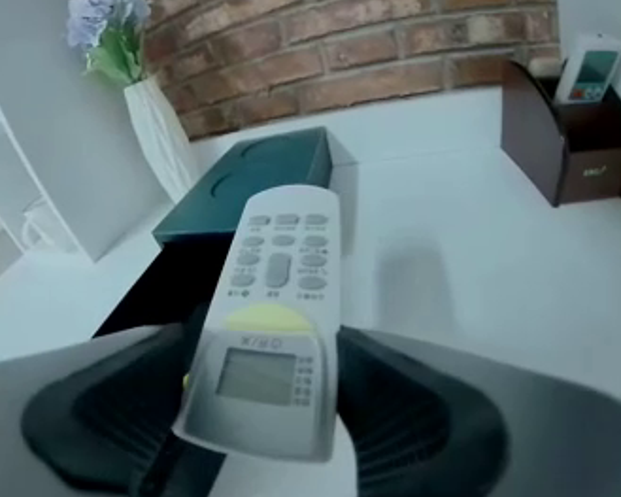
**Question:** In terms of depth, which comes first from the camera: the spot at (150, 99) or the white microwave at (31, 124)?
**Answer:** can't see any white microwave

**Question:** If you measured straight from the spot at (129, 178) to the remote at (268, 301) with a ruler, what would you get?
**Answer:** 0.454 m

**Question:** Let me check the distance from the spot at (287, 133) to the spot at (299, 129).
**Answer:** 0.018 m

